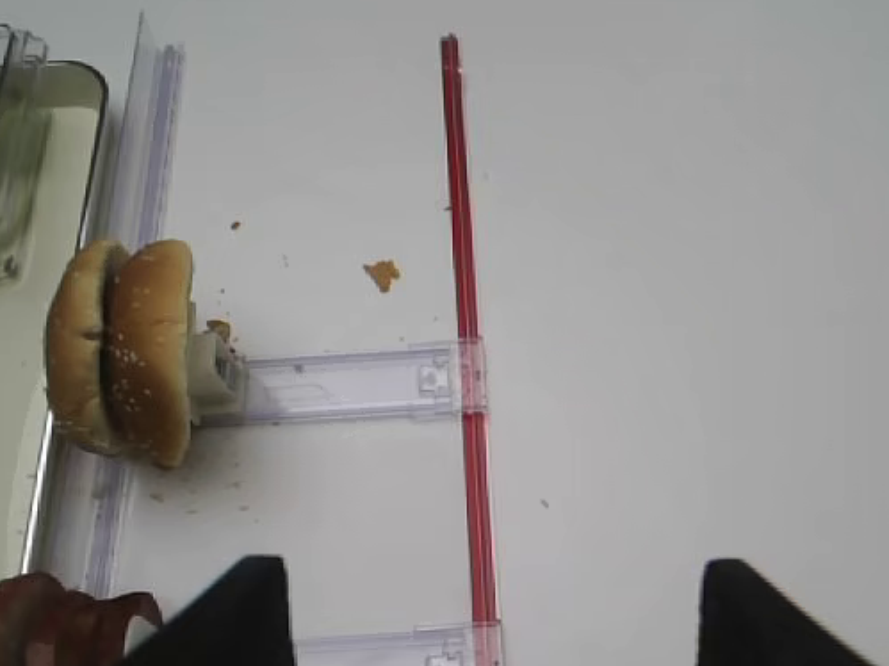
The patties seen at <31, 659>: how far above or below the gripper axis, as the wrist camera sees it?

In end-effector coordinates, the vertical delta from the gripper's pointing axis to the patties seen at <31, 659> is 12.1 centimetres down.

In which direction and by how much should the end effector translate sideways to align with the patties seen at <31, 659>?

Taken left-right from the claw, the patties seen at <31, 659> are located 15.6 centimetres left.

